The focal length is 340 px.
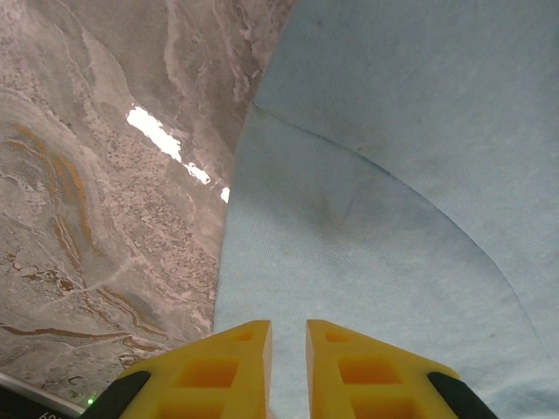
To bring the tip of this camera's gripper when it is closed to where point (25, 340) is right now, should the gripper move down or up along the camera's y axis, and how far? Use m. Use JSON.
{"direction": "down", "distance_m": 0.024}

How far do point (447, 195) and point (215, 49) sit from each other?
0.287ft

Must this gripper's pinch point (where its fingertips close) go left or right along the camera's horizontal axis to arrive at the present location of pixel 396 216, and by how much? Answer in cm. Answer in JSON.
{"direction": "right", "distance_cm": 3.8}

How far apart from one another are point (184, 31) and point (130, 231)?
71mm

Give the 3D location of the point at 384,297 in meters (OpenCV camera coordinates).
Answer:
(0.041, 0.036, 0.140)

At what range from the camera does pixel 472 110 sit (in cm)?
10.2

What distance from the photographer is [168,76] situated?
3.84 inches

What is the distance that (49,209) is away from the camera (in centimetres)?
11.9

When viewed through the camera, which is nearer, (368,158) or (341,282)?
(368,158)

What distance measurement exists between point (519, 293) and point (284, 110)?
0.397 feet

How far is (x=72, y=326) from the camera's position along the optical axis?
0.486ft

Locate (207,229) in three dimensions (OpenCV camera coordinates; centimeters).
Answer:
(-2.7, 0.7, 12.3)

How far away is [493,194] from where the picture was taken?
0.381ft

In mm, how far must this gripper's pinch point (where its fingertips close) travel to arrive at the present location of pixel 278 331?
59

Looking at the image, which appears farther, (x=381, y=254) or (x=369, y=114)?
(x=381, y=254)

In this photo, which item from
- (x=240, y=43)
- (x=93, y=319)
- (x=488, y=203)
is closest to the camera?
(x=240, y=43)

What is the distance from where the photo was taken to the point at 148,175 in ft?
0.370

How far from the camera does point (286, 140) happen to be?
0.351 feet

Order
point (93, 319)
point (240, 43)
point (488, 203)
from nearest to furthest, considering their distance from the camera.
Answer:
1. point (240, 43)
2. point (488, 203)
3. point (93, 319)

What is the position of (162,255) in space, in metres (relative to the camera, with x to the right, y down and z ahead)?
(-0.046, 0.017, 0.129)

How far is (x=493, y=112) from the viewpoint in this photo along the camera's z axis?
0.336 feet

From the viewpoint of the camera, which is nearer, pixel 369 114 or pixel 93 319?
pixel 369 114

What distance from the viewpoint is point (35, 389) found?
172mm

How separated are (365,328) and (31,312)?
0.143 meters

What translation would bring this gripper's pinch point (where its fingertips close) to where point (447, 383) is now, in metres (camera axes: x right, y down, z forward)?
(0.027, -0.005, -0.034)

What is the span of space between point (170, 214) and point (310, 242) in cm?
5.1

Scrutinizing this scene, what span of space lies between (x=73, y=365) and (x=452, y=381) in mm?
171
